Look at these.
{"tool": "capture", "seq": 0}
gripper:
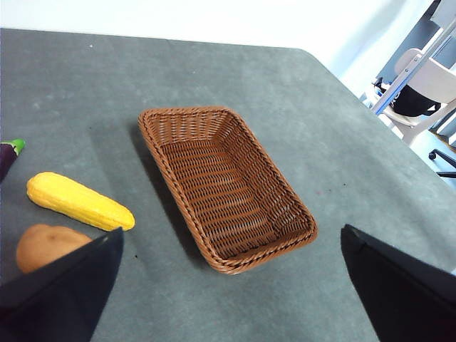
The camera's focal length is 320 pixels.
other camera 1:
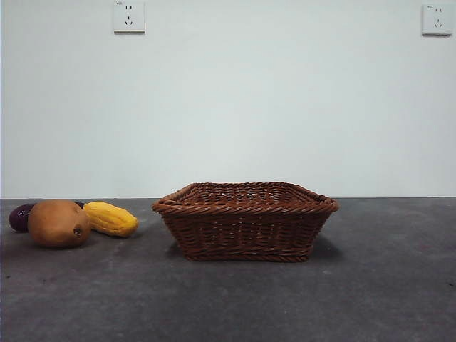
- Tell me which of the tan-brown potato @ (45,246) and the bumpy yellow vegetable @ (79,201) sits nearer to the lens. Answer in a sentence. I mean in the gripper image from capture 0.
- Comparing how far the tan-brown potato @ (45,246) and the bumpy yellow vegetable @ (79,201) are from the camera, the nearer is the tan-brown potato.
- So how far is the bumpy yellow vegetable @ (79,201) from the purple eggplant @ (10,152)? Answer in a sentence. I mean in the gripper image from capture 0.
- The vector from the bumpy yellow vegetable @ (79,201) to the purple eggplant @ (10,152) has a length of 12 cm.
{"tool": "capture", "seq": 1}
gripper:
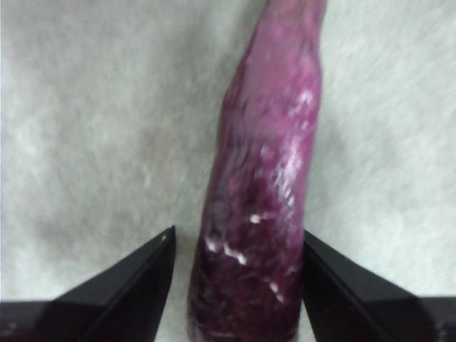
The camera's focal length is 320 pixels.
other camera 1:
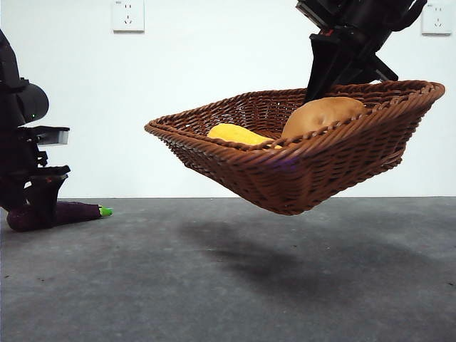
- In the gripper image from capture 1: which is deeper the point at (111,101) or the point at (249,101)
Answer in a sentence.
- Of the pair the point at (111,101) and the point at (249,101), the one farther out is the point at (111,101).
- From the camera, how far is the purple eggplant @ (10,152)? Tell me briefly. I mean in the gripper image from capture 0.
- The purple eggplant @ (10,152) sits 42 cm from the camera.
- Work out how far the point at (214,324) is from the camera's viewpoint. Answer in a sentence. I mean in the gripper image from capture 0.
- Seen from the camera, the point at (214,324) lies at a depth of 40 cm.
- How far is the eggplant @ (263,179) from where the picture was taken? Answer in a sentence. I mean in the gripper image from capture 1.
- The range from the camera to the eggplant @ (263,179) is 10 cm.
